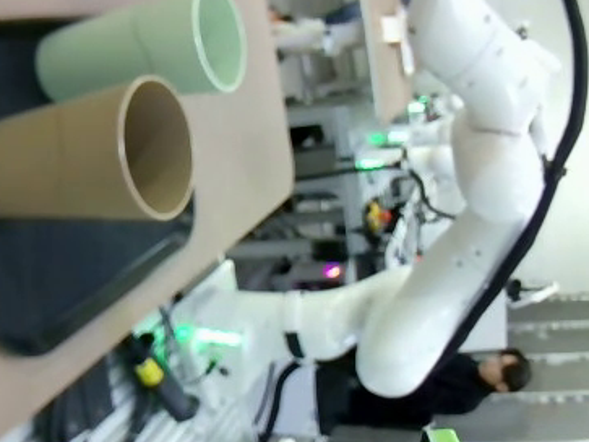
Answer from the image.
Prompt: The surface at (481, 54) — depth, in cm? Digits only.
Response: 56.3

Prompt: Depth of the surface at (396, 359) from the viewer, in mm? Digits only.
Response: 811

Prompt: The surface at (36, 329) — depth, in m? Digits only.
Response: 0.440

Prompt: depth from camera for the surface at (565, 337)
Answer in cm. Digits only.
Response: 512.3

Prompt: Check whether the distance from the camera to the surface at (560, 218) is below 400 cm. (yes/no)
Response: No

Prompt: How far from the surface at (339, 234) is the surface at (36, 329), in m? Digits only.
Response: 2.298

